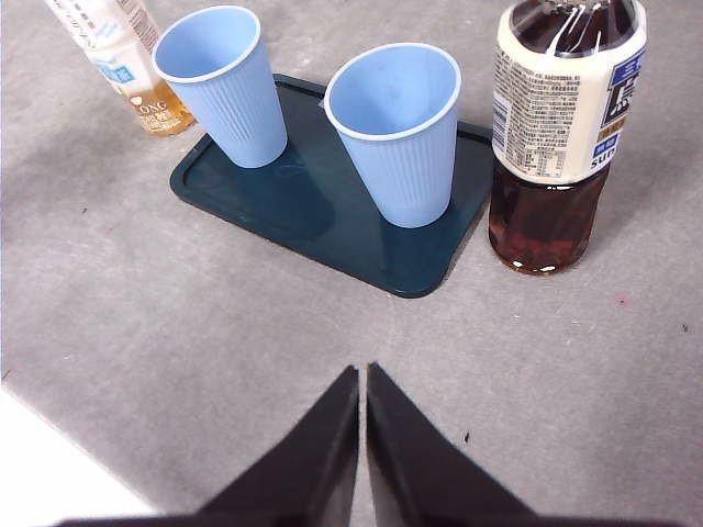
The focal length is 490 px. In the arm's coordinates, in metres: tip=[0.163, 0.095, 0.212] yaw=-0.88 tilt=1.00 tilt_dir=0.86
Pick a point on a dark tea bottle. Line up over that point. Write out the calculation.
Dark tea bottle: at (560, 132)
Spot straight below the gripper: (442, 506)
Error right in the image ≈ 0.078 m
Error up in the image ≈ 0.134 m
Image right, in the arm's axes = (cos(yaw), sin(yaw)) = (cos(-0.88), sin(-0.88)) = (0.637, -0.771)
Image up, in the arm's axes = (-sin(yaw), cos(yaw)) = (0.771, 0.637)
Move = error right × image right + error up × image up = 0.078 × (0.637, -0.771) + 0.134 × (0.771, 0.637) = (0.153, 0.025) m
Target = tip + move = (0.163, 0.095) + (0.153, 0.025) = (0.316, 0.120) m
Length of the move = √(0.153² + 0.025²) = 0.155 m
Lined up to begin with (within 0.02 m)? 0.155 ≥ 0.02, so no
